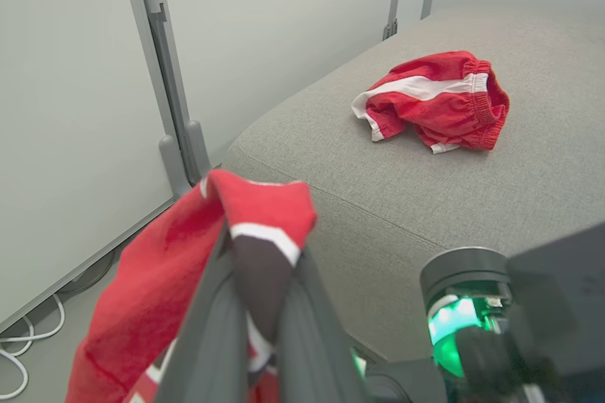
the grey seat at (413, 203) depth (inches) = 16.6
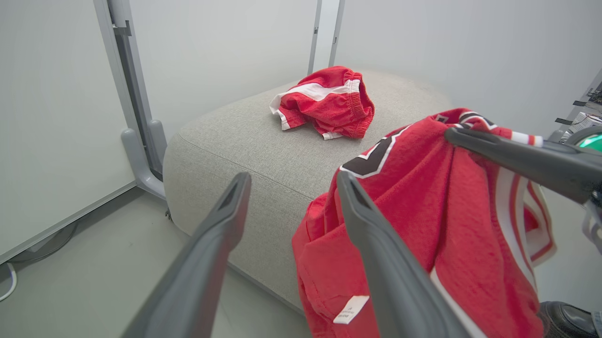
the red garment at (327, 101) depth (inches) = 14.7
